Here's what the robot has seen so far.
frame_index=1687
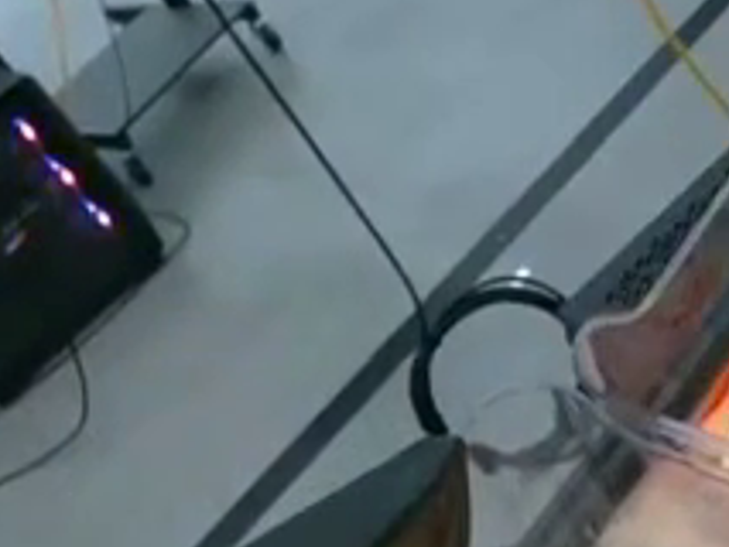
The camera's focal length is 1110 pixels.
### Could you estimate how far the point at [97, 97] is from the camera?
about 302 centimeters

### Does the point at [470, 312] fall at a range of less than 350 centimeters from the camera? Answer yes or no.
yes

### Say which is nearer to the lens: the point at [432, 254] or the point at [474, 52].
the point at [432, 254]

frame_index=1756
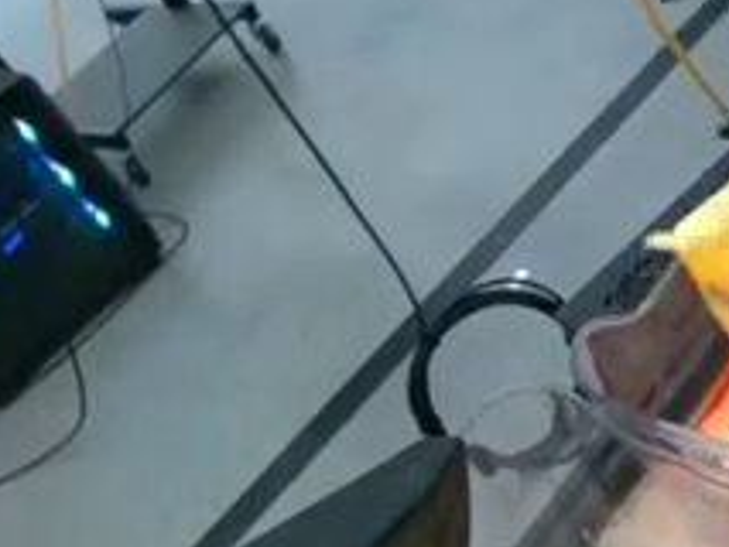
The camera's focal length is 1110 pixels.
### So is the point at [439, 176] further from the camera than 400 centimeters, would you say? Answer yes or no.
no

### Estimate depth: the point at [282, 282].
about 230 centimeters

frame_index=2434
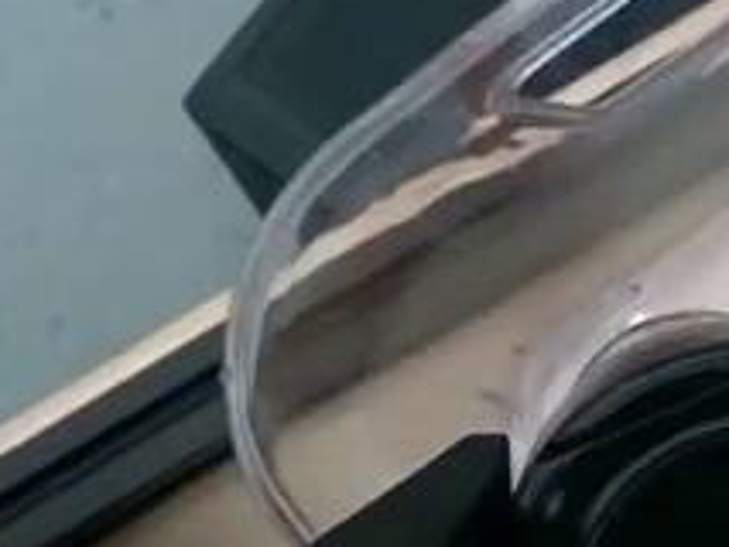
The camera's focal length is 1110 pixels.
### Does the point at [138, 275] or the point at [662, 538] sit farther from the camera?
the point at [138, 275]

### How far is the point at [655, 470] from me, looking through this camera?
about 9 centimeters

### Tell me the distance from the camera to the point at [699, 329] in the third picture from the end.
about 49 centimeters

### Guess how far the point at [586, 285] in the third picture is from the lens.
about 22 centimeters

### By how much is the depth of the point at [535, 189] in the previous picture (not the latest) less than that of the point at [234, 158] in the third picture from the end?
64 centimeters

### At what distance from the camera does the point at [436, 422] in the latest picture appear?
about 22 centimeters

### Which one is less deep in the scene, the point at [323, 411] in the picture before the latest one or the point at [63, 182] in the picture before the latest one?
the point at [323, 411] in the picture before the latest one

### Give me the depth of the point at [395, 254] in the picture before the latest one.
about 218 centimeters

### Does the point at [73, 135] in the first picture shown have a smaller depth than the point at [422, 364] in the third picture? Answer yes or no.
no

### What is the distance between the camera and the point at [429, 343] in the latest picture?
about 22 centimeters

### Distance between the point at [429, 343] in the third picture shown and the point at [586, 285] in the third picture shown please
about 3 centimeters

